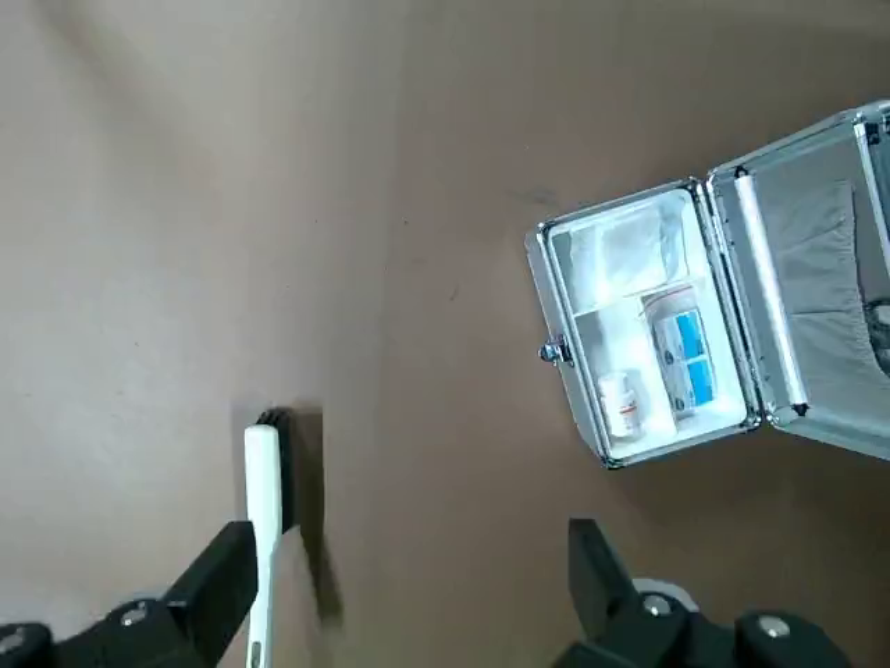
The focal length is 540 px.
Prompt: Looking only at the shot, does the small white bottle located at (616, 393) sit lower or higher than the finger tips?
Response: Higher

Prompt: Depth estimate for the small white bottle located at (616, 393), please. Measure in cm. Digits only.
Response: 52.1

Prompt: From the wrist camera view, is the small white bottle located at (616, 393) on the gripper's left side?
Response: No

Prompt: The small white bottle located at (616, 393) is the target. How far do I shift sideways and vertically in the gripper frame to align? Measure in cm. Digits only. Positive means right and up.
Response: 17.2, -4.3

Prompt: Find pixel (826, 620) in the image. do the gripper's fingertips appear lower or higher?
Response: Higher

